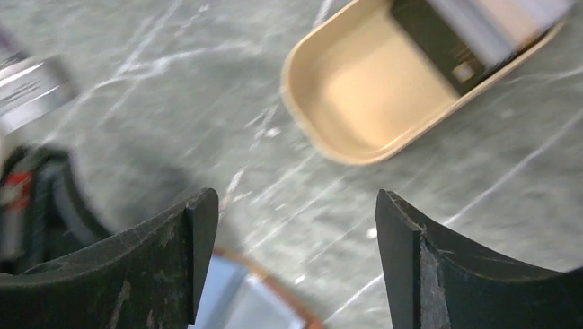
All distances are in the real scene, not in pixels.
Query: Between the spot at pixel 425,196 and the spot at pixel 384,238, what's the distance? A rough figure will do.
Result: Approximately 17 cm.
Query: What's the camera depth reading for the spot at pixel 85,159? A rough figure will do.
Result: Close to 36 cm.
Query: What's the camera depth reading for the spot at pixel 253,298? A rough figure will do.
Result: Estimated at 32 cm.
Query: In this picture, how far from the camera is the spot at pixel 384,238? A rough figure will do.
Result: Roughly 13 cm from the viewpoint.
